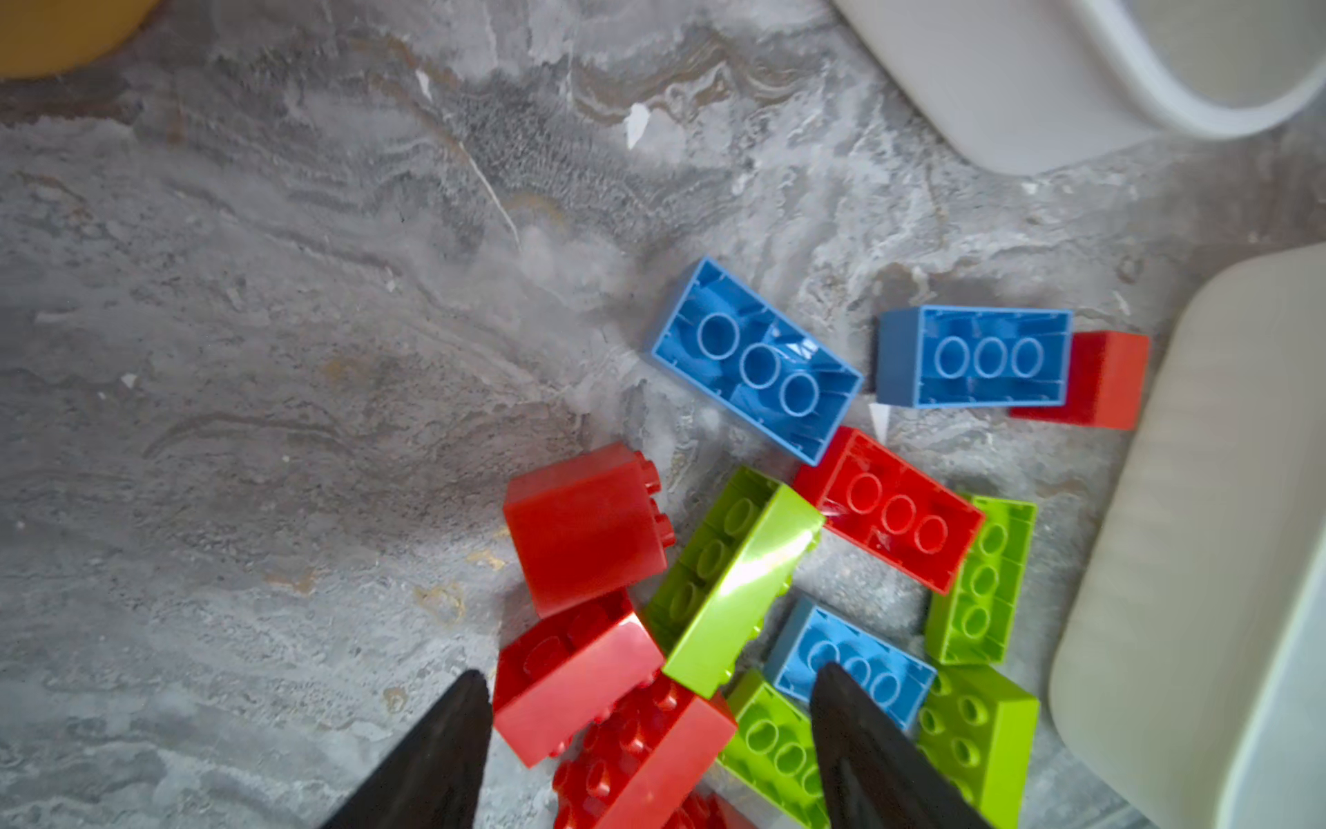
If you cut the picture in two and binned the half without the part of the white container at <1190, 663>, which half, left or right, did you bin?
Left
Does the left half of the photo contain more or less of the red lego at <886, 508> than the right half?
Less
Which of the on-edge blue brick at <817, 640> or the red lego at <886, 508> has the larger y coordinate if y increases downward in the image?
The on-edge blue brick
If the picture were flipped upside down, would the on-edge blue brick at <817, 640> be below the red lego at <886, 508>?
No
